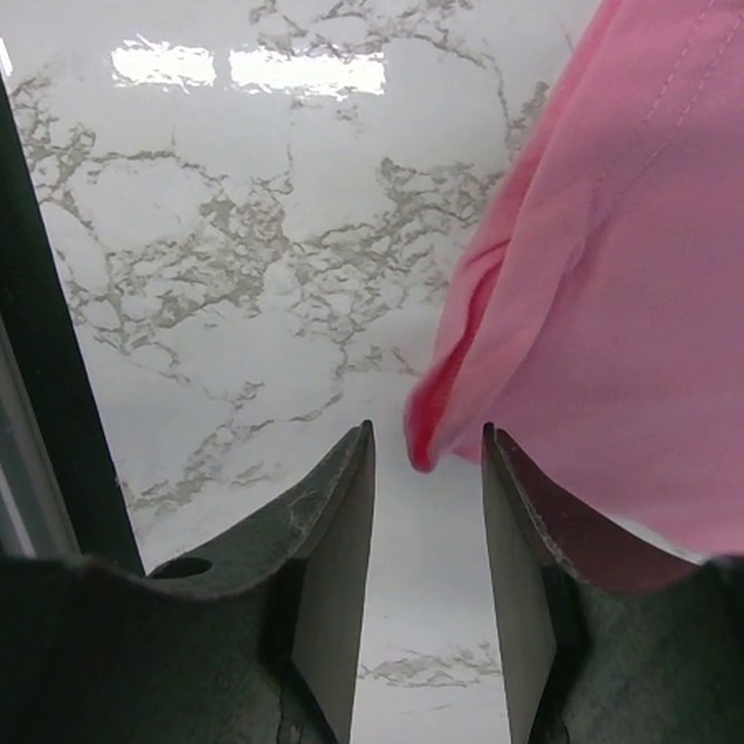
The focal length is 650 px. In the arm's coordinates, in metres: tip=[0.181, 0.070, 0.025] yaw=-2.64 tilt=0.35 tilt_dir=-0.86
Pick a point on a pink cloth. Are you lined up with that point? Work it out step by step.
Pink cloth: pixel (706, 310)
Where the gripper would land: (429, 415)
Offset right in the picture ≈ 0.062 m
Offset up in the picture ≈ 0.029 m
Picture right, in the arm's axes = (cos(yaw), sin(yaw)) = (cos(-2.64), sin(-2.64)) = (-0.877, -0.481)
Picture up, in the arm's axes = (-sin(yaw), cos(yaw)) = (0.481, -0.877)
Move = offset right × picture right + offset up × picture up = 0.062 × (-0.877, -0.481) + 0.029 × (0.481, -0.877) = (-0.040, -0.055) m
Target = tip + move = (0.181, 0.070) + (-0.040, -0.055) = (0.141, 0.015) m
Distance to move = √((-0.040)² + (-0.055)²) = 0.068 m
Lined up (within 0.02 m)? 0.068 ≥ 0.02, so no
